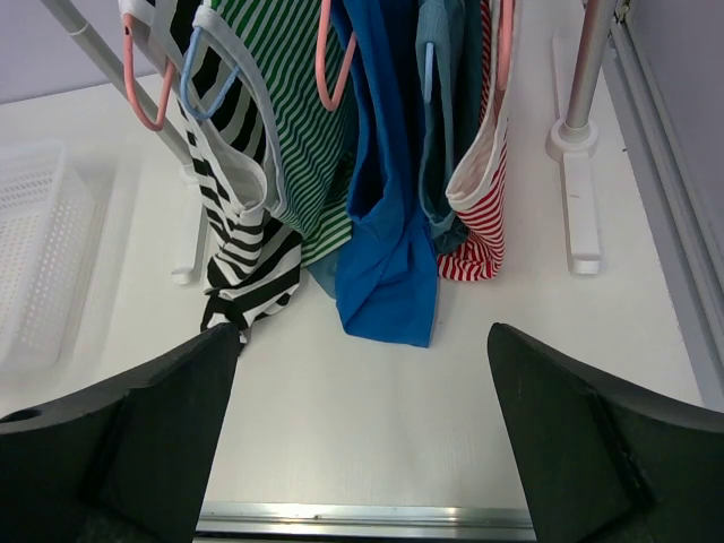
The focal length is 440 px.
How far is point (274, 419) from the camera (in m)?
0.499
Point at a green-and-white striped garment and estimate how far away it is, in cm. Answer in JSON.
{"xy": [275, 28], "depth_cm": 30.9}
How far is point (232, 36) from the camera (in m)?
0.275
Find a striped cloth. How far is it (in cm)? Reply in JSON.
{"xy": [476, 191], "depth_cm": 31.5}
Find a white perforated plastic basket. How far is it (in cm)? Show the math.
Position in the image: (57, 246)
Edges: (47, 141), (47, 365)
Apparent size = 365 - 141 = 224 px
True size ~ 31.8 cm
Distance = focal length * true size / apparent size = 440 * 31.8 / 224 = 62.5 cm
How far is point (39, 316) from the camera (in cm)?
55.9
